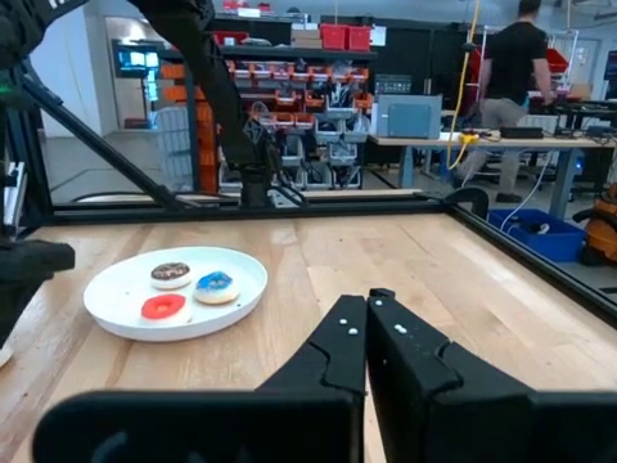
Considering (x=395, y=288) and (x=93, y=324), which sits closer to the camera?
(x=93, y=324)

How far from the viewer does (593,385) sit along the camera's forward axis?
333 mm

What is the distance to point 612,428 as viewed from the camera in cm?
3.5

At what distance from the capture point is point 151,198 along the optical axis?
781 mm

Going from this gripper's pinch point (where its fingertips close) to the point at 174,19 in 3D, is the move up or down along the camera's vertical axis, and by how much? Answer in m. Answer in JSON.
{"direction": "up", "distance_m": 0.275}

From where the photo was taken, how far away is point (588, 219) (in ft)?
8.285

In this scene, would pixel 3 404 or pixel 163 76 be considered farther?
pixel 163 76

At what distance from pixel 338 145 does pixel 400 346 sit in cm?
241.4

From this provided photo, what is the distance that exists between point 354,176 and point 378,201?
168.0 cm

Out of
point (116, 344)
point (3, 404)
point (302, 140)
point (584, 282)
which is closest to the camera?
point (3, 404)

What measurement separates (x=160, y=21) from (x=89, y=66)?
14.817 feet

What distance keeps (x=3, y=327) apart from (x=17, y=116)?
44.6 centimetres

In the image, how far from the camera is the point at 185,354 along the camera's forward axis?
0.380 meters

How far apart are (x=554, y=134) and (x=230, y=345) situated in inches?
111.98

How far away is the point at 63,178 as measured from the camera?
11.158 feet

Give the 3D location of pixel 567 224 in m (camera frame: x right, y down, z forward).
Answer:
(1.531, -0.042, 2.394)

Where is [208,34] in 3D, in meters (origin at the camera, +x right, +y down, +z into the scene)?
(-0.128, -0.255, 0.540)

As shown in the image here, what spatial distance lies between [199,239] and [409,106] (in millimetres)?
1850

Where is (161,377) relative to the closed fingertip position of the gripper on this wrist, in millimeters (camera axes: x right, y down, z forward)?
(-137, 103, 241)

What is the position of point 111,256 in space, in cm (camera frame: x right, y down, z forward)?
(-27.5, 3.5, 58.9)

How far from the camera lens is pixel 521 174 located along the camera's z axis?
3715 mm

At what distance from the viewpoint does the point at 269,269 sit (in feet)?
1.795

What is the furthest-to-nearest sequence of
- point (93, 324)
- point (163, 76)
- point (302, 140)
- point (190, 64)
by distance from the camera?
point (163, 76)
point (302, 140)
point (190, 64)
point (93, 324)

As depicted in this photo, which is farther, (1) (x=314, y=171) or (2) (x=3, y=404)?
(1) (x=314, y=171)

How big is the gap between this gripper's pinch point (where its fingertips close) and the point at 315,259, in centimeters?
47.0

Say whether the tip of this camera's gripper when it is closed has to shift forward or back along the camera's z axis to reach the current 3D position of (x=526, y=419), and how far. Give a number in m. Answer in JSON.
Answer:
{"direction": "back", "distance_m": 0.073}

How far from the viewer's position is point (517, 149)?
2274 mm
